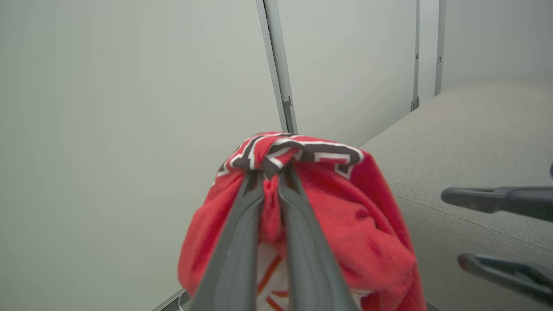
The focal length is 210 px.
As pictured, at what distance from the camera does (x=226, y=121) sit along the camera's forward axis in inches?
24.04

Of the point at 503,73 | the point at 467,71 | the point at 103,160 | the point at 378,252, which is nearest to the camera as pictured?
the point at 378,252

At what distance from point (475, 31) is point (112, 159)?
69.05 inches

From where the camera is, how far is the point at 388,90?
46.38 inches

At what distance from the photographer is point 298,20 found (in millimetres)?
697

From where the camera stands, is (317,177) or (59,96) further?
(59,96)

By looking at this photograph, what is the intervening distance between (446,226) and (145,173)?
2.085 feet

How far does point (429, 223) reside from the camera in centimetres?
37.1

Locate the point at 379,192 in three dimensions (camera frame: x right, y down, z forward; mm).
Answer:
(53, 23, 108)

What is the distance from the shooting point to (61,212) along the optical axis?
1.368 feet

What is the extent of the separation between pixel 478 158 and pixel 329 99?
549 millimetres

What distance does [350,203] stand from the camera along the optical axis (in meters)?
0.097

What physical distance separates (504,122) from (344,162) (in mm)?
715

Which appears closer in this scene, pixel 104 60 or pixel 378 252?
pixel 378 252

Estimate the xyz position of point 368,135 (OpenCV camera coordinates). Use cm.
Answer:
(49.7, -6.9, 113.5)

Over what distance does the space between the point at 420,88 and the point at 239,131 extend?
1429mm

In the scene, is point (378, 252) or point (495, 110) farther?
point (495, 110)

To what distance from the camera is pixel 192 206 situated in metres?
0.596

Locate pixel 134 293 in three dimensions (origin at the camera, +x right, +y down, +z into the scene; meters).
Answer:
(-0.382, 0.392, 0.541)

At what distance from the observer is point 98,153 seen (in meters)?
0.440

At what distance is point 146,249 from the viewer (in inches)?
21.25

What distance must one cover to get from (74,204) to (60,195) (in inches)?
1.23

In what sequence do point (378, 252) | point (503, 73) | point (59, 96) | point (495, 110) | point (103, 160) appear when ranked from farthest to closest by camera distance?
point (503, 73) > point (495, 110) > point (103, 160) > point (59, 96) > point (378, 252)
